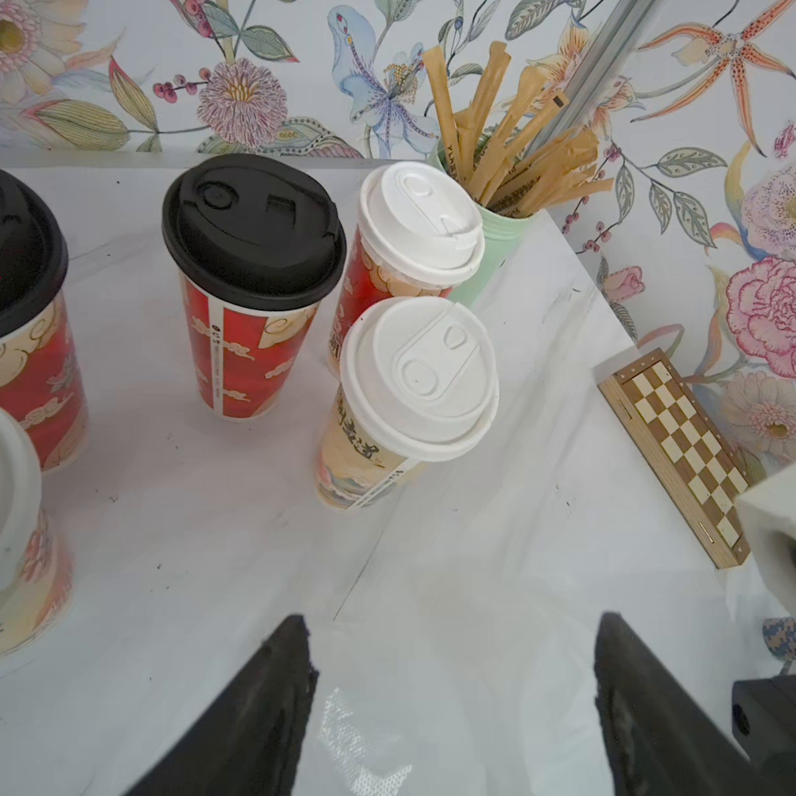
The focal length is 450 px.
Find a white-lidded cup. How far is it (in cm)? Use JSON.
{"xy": [418, 396], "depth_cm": 21.6}
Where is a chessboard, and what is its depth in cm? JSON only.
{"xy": [666, 421], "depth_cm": 54.8}
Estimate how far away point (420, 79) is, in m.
0.55
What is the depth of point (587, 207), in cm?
72.3
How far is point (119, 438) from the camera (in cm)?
30.8
